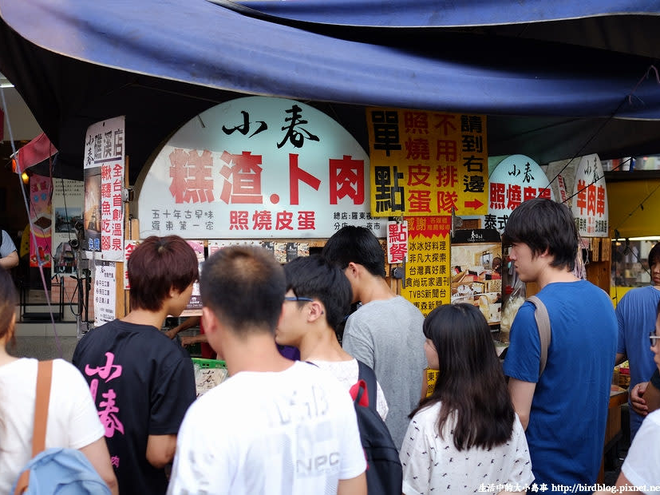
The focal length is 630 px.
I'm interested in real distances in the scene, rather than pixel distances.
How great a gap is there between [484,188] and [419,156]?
0.64 m

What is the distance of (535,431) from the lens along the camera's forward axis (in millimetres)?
2814

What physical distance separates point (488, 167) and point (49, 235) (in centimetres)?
879

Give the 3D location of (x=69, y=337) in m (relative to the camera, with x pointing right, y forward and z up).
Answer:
(-4.20, 10.06, -1.45)

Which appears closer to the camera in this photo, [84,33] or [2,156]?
[84,33]

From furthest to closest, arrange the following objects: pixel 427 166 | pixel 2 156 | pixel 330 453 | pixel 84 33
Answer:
pixel 2 156
pixel 427 166
pixel 84 33
pixel 330 453

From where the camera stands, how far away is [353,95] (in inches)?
124

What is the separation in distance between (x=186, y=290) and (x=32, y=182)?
32.6 ft

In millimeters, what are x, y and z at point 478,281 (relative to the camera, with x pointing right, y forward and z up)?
(1143, 4866, -262)

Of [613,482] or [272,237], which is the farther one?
[613,482]

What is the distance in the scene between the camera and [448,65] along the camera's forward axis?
356 centimetres

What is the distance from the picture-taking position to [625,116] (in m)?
3.81

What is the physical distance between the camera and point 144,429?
243 cm

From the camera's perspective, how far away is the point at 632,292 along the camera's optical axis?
387 cm

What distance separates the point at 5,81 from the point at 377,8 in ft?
25.9

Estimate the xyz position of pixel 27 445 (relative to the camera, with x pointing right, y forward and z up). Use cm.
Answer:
(-89, 182, -58)

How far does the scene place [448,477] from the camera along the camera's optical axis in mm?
2391

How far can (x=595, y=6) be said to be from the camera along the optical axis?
131 inches

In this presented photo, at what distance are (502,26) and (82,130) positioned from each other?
137 inches

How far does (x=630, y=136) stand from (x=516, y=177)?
1191mm

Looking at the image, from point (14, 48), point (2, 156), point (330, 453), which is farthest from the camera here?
point (2, 156)

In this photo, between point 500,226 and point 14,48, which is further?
point 500,226

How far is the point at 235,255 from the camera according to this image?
5.76ft
